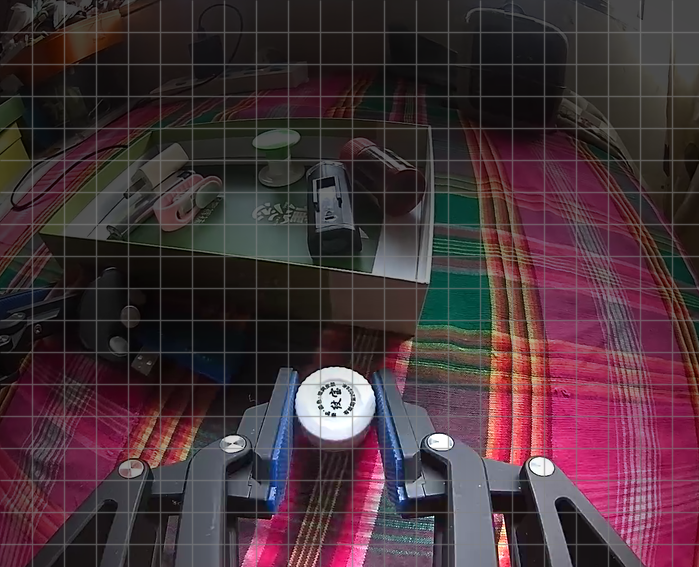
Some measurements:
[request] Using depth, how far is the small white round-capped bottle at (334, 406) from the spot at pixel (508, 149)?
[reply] Somewhere around 0.292 meters.
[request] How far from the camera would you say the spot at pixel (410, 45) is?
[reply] Depth: 0.409 meters.
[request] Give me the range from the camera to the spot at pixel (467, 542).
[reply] 0.046 meters from the camera.
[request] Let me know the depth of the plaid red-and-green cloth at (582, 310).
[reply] I'd say 0.155 meters.
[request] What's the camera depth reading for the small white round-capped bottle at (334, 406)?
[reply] I'd estimate 0.105 meters.
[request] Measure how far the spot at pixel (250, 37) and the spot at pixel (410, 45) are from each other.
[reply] Close to 0.269 meters.
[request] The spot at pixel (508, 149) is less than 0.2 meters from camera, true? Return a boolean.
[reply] False
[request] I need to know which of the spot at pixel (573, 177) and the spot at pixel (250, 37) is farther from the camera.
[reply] The spot at pixel (250, 37), by depth.
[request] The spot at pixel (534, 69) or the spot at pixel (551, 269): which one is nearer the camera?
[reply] Should be the spot at pixel (551, 269).
